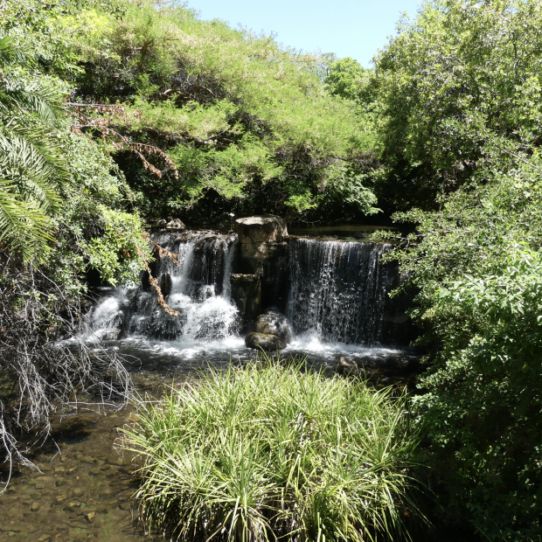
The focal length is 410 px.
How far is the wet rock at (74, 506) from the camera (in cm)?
453.9
